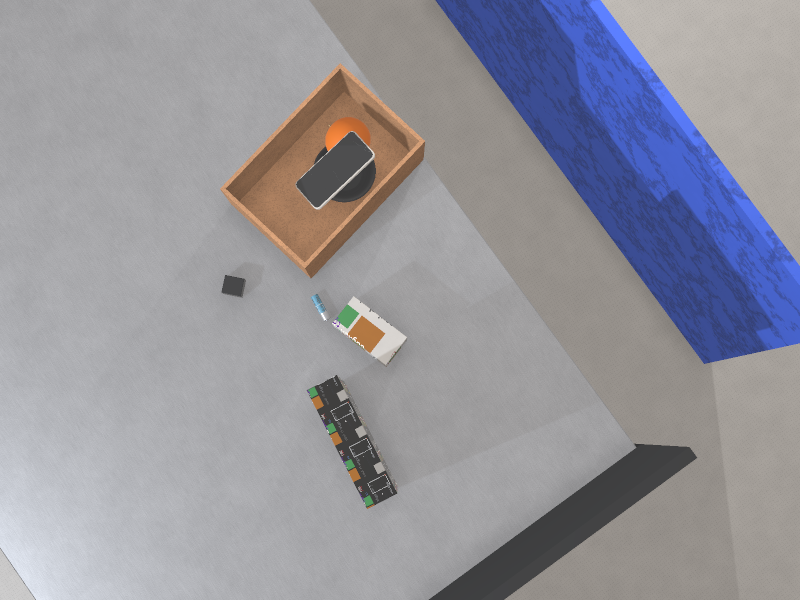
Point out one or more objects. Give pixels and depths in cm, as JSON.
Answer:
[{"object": "block", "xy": [233, 286], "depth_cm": 257.0}, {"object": "phone", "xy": [335, 170], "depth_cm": 248.9}]

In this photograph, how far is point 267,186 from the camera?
261.4cm

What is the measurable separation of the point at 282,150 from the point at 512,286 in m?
0.484

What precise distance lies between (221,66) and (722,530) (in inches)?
63.61

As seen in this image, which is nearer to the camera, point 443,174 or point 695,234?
point 695,234

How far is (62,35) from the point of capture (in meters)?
2.642

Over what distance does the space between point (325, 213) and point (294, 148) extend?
0.133 meters

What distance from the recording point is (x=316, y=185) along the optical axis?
2.494m

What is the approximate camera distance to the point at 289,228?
2607 millimetres

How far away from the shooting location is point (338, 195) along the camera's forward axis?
2.597 metres

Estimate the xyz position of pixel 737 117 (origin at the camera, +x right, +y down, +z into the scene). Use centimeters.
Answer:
(80.9, -43.8, 343.3)

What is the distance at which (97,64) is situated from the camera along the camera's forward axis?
2.637 metres

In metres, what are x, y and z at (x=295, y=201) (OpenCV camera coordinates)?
(-0.191, -0.180, 2.611)

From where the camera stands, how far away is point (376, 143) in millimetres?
2621

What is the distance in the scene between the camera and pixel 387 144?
2621 mm

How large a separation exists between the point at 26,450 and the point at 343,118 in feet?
2.702

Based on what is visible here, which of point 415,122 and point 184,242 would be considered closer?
point 184,242

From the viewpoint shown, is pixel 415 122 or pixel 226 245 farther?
pixel 415 122
